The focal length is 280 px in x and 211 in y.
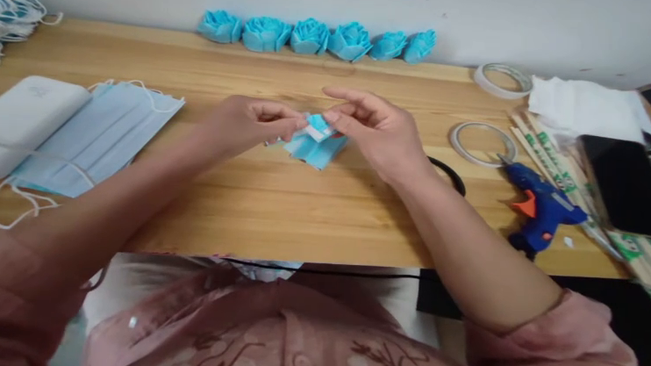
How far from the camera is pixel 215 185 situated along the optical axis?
29.4cm

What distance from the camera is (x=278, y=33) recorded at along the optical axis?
1.123 feet

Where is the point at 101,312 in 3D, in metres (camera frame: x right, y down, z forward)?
(-0.303, 0.228, 0.395)

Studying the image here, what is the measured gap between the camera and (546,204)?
0.354 meters

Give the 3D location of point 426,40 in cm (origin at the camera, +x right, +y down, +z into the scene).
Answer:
(15.0, -27.7, 37.6)

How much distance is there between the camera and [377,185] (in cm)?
33.5

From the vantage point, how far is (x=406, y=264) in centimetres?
31.6

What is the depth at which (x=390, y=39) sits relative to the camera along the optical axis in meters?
0.374

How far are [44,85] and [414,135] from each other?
39.0cm

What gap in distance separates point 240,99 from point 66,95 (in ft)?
0.697

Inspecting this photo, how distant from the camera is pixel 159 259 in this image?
0.436 m

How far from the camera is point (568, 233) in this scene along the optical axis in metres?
0.374

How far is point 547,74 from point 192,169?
60.6 centimetres

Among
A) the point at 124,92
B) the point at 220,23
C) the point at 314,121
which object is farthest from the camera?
the point at 220,23

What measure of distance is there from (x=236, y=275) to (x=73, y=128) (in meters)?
0.369

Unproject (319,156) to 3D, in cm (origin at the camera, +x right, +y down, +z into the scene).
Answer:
(-0.8, -4.1, 31.7)

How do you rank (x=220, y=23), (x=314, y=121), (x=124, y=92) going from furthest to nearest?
(x=220, y=23) > (x=124, y=92) > (x=314, y=121)

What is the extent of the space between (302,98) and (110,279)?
42.6 cm

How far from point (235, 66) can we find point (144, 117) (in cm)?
15.3

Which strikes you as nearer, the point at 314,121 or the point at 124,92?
the point at 314,121

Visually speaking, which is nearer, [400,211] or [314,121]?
[314,121]

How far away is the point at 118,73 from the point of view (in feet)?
0.977
